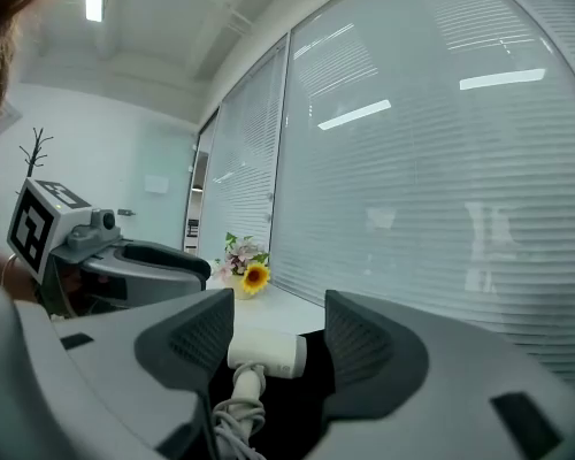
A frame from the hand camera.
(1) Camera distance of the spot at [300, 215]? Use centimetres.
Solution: 65.0 cm
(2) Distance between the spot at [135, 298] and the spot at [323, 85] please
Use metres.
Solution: 0.843 m
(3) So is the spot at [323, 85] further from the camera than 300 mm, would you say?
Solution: yes
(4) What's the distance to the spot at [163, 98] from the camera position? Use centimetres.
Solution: 173.8 cm
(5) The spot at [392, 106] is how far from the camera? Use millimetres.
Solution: 385 mm
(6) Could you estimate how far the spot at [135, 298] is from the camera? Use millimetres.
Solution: 104 mm
